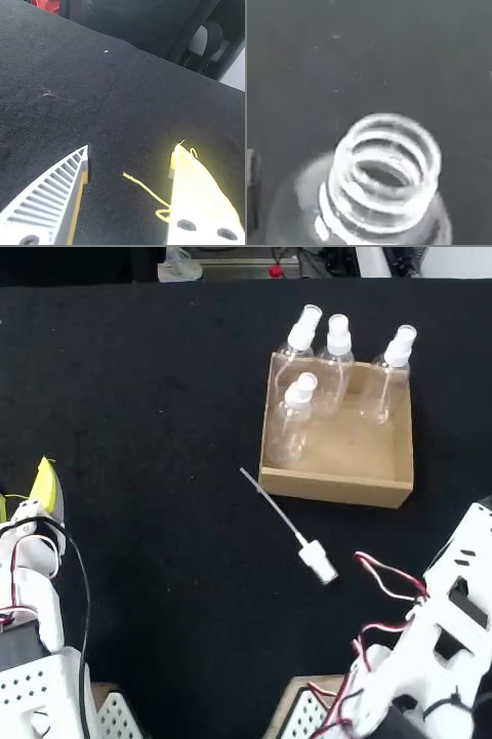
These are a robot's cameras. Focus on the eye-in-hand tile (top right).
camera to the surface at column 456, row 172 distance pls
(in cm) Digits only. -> 28.2
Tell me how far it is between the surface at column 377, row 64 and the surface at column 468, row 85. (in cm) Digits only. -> 5.4
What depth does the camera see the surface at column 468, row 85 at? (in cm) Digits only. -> 31.6
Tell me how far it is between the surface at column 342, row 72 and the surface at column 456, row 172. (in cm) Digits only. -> 8.4
